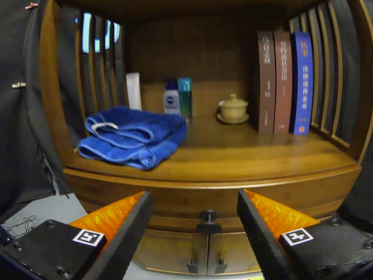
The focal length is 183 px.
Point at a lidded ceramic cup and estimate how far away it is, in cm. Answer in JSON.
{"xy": [233, 108], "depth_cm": 46.1}
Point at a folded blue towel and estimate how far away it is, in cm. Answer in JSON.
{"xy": [133, 135], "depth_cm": 30.2}
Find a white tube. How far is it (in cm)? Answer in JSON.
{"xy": [134, 91], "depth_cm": 49.2}
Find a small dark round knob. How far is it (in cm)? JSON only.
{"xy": [208, 217], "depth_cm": 23.5}
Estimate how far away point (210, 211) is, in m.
0.238
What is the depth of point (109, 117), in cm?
34.8
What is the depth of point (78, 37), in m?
0.284
